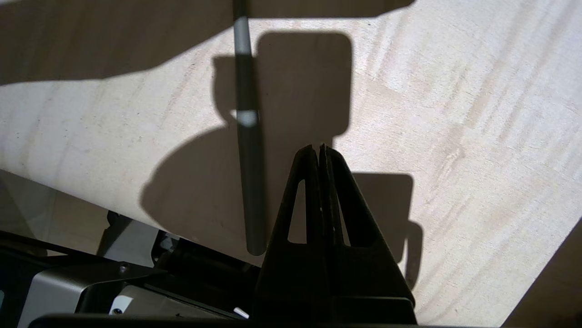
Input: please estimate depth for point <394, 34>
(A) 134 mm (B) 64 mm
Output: A
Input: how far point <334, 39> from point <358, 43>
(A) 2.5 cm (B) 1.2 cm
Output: B
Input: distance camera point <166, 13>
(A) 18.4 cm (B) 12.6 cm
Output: B
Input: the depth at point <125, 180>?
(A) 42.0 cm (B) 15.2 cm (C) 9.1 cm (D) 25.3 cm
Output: B
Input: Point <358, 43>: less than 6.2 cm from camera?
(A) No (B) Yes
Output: A
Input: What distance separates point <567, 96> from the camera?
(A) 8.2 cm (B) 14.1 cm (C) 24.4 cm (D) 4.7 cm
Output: B
